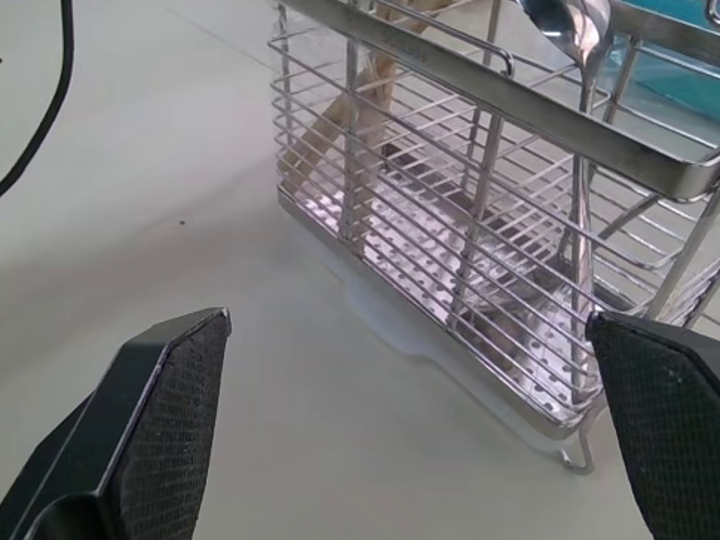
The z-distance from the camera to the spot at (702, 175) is 15.5 cm.
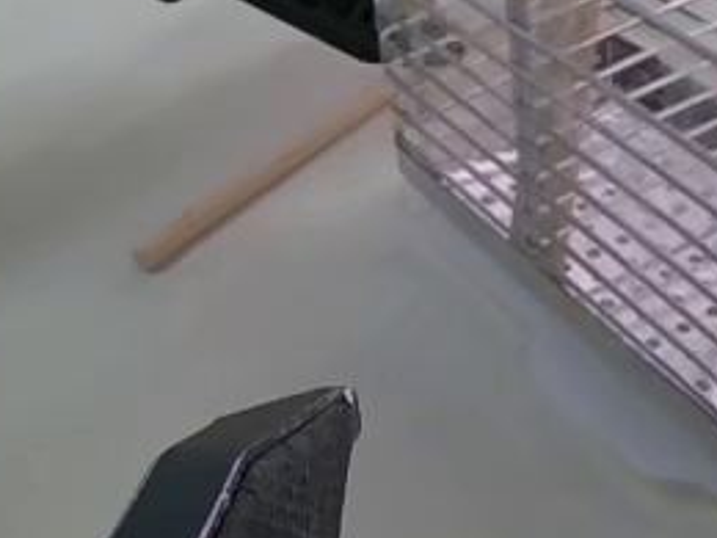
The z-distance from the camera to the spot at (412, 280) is 30.7 cm.
